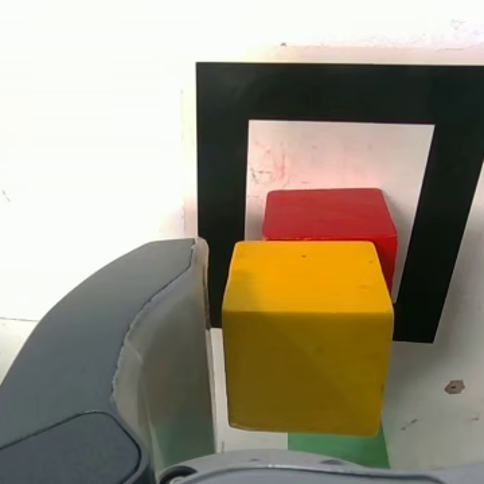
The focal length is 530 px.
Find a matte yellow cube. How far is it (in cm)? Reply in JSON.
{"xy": [307, 308], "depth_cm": 12.5}
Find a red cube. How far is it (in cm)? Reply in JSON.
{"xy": [311, 214], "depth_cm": 17.1}
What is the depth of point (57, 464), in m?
0.069
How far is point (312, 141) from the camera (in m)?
0.180
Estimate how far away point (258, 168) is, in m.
0.187
